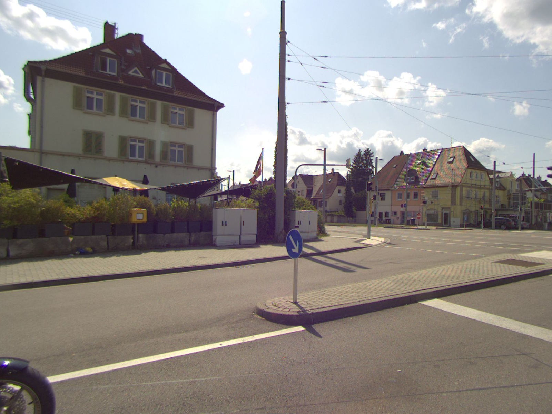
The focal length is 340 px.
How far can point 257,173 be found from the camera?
2516cm

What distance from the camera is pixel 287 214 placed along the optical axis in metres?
17.6

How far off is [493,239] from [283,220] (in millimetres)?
11057

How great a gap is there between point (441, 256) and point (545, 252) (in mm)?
4267

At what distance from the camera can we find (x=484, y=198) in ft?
182

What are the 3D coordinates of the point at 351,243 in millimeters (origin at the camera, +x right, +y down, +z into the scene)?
(3222, 1505, 14553)

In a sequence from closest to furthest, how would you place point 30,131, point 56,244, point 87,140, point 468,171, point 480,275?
point 480,275 → point 56,244 → point 87,140 → point 30,131 → point 468,171

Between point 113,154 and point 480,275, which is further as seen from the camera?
point 113,154

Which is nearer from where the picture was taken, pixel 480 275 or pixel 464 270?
pixel 480 275

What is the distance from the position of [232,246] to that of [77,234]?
5205 mm

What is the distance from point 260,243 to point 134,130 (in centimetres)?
1772

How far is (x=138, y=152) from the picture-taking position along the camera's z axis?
27299 millimetres

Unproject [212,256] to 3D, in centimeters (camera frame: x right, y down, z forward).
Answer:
(-195, 145, 1043)

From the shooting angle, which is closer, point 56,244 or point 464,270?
point 464,270

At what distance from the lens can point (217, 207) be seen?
542 inches

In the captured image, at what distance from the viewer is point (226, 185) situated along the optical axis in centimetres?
1508

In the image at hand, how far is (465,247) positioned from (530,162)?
5034 cm

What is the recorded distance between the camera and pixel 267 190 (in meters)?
16.2

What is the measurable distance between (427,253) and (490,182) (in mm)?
43250

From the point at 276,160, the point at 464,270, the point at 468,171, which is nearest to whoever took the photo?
the point at 464,270

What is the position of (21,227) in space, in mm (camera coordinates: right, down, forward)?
(-7544, 595, 10131)

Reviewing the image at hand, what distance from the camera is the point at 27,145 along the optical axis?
22.9 meters

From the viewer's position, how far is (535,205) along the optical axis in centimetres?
5421
